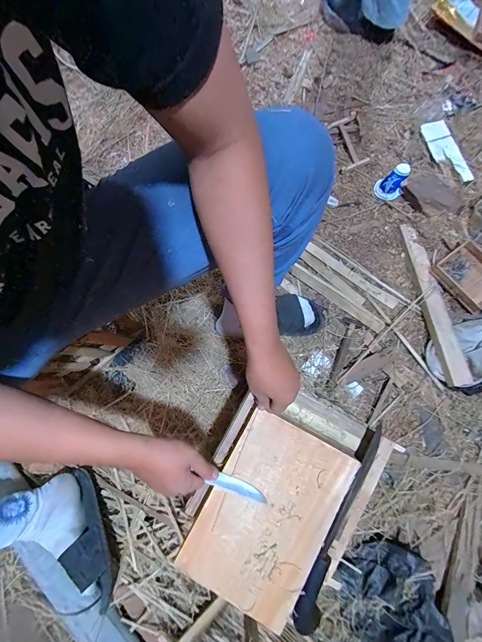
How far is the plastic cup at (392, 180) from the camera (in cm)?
81.0
